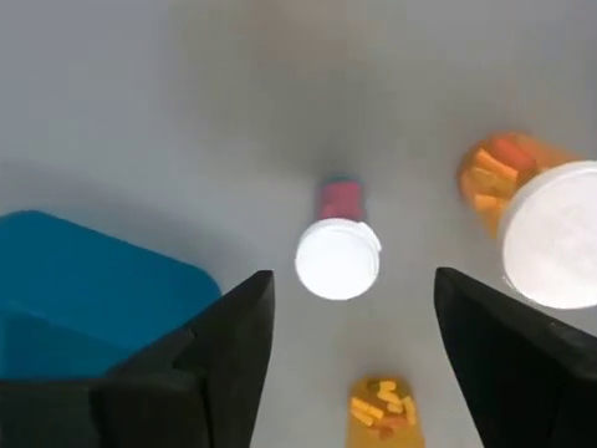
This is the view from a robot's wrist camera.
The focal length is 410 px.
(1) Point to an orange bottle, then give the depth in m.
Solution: 557,224, 0.117 m
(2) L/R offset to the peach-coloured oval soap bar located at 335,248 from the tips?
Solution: not in frame
